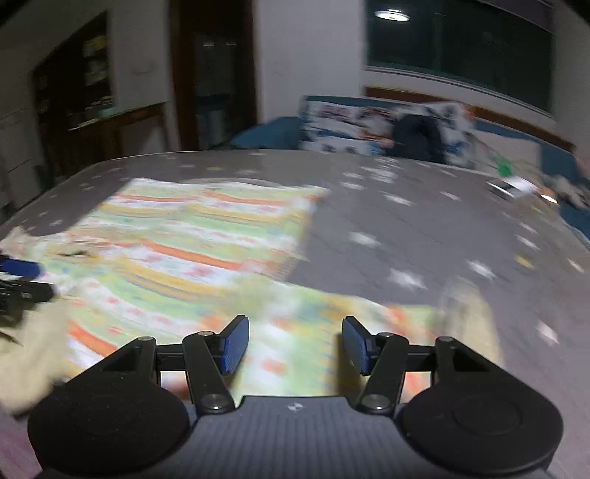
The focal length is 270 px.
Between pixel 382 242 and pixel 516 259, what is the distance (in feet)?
0.61

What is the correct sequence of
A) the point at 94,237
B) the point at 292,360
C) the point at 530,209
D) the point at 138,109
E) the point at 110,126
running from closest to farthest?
the point at 292,360
the point at 94,237
the point at 530,209
the point at 110,126
the point at 138,109

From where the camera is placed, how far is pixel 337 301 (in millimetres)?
209

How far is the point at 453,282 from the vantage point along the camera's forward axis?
0.775ft

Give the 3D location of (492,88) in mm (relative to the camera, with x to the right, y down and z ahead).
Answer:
(1869, -1595, 1735)

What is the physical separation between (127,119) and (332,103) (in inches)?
61.24

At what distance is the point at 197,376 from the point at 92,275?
26.8 centimetres

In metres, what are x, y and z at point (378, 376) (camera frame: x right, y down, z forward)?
(0.023, 0.033, 0.068)

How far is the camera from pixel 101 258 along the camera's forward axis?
0.892 feet

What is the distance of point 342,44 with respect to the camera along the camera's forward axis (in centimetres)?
146.8

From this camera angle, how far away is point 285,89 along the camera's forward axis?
1756 mm

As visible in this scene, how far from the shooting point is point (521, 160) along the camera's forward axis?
127.7cm

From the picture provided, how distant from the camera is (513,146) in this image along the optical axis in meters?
1.29

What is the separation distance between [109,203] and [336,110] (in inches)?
61.56

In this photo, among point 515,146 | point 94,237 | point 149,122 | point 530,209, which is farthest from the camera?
point 149,122

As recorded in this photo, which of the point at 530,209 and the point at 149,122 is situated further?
the point at 149,122

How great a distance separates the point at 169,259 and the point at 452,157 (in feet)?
5.66

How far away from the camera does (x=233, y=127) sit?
134.62 inches

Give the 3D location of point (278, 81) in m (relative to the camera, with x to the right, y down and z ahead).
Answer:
(-0.131, -1.284, 1.730)

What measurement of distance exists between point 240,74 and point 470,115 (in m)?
2.93

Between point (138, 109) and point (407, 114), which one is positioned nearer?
point (407, 114)

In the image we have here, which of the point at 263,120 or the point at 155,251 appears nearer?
the point at 155,251

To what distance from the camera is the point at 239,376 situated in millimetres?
158
